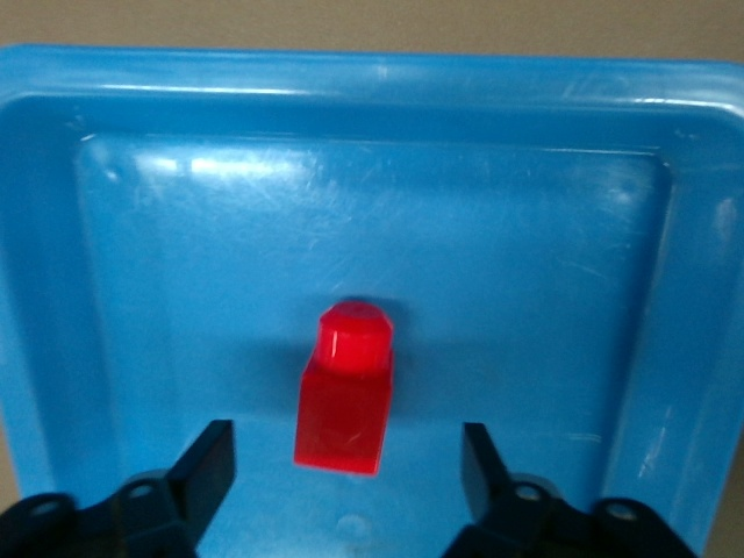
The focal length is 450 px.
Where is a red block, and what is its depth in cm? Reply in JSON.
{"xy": [345, 401], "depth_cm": 15.3}
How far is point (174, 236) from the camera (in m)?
0.169
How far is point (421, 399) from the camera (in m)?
0.185
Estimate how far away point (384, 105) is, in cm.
12.8
